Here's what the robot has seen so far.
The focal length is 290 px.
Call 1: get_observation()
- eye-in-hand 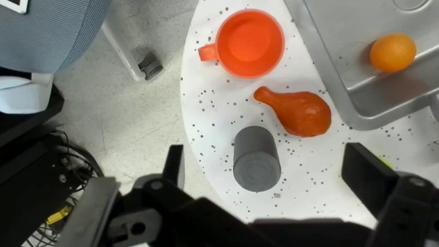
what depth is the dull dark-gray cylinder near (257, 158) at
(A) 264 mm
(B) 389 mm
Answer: A
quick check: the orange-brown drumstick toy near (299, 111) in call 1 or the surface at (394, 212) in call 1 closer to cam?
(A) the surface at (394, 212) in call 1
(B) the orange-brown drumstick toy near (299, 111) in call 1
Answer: A
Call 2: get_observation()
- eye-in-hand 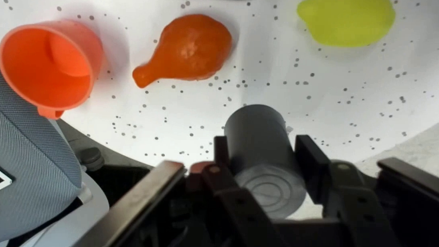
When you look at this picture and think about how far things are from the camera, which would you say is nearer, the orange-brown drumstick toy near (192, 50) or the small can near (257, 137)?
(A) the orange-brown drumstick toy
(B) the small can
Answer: B
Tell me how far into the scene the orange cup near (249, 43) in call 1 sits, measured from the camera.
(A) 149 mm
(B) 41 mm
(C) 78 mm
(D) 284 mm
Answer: D
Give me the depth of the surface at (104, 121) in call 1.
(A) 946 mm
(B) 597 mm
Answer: A
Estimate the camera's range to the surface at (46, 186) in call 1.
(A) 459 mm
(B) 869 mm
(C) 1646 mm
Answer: B
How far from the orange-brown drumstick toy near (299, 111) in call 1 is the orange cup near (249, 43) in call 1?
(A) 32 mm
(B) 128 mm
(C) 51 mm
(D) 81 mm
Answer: D
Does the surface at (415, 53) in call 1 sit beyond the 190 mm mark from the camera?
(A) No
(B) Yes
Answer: B
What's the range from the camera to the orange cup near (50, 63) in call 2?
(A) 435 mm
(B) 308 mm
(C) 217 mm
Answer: C
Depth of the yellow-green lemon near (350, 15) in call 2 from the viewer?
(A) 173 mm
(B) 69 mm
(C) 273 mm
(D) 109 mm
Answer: A
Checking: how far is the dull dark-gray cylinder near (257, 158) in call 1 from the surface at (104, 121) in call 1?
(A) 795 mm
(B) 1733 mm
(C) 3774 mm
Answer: A
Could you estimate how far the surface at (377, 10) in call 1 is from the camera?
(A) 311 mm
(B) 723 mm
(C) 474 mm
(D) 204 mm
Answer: A
